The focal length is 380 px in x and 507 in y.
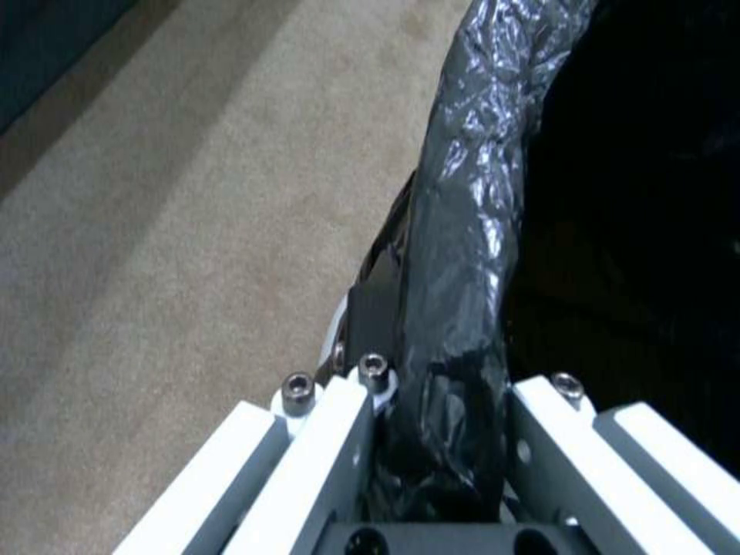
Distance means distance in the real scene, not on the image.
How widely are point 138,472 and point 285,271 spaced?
24.6 cm

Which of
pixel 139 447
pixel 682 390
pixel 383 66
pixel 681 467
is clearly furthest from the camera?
pixel 383 66

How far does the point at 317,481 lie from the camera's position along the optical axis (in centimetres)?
6.2

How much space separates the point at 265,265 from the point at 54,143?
0.979 feet

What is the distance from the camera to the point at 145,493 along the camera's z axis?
0.405 meters

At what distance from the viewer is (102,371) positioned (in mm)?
429

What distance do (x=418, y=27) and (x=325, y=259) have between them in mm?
457

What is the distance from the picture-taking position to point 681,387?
8.02 inches

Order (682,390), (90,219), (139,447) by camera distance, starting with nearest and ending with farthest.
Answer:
1. (682,390)
2. (139,447)
3. (90,219)

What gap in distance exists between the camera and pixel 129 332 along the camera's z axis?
450 millimetres

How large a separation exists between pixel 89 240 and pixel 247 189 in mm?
202

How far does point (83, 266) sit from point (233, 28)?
37.7cm

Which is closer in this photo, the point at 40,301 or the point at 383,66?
the point at 40,301

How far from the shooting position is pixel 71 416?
1.335ft

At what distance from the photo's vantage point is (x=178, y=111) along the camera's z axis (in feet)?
1.839

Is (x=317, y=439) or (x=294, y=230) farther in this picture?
(x=294, y=230)

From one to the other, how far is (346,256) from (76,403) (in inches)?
13.83

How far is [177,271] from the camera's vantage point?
1.603ft

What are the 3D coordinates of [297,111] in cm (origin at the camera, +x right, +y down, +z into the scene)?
(-11.8, -20.4, 62.3)

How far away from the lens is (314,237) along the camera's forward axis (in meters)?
0.560

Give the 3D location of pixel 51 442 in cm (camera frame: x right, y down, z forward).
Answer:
(-33.6, 13.3, 39.5)

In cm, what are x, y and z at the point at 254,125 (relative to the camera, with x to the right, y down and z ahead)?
(-17.9, -17.7, 59.1)

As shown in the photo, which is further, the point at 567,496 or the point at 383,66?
the point at 383,66
